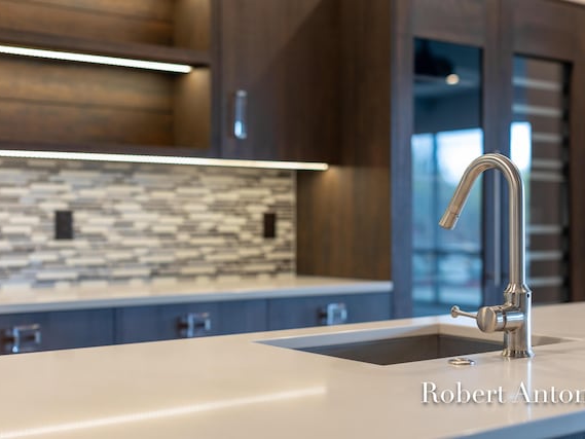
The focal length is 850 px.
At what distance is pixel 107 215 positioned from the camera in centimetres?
371

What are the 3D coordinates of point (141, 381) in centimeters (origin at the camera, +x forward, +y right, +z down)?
(142, -25, 27)

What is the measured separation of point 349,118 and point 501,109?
0.83 meters

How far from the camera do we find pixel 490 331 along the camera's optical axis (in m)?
1.64

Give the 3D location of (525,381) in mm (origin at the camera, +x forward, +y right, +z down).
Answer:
(1393, 383, 267)

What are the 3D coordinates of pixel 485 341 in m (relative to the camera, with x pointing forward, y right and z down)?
(2.07, 0.47, 0.30)

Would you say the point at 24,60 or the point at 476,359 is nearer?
the point at 476,359

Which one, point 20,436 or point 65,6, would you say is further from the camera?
point 65,6

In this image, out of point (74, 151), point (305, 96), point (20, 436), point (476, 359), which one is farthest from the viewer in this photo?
point (305, 96)

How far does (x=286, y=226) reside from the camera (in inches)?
169

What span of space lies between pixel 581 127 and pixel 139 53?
2540 mm

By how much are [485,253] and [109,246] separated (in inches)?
71.0

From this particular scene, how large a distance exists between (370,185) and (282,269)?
2.24ft

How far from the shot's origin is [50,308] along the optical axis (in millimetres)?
2943

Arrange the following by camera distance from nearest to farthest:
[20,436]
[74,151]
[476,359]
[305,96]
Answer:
1. [20,436]
2. [476,359]
3. [74,151]
4. [305,96]

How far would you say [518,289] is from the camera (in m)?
1.68

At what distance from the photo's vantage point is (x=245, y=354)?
1.71 metres

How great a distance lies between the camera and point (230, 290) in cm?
338

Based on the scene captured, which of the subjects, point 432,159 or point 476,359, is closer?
point 476,359

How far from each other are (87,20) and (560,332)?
8.16 ft

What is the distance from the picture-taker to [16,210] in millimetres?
3498

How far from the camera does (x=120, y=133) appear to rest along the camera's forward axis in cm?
374

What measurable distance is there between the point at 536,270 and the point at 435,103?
1137mm
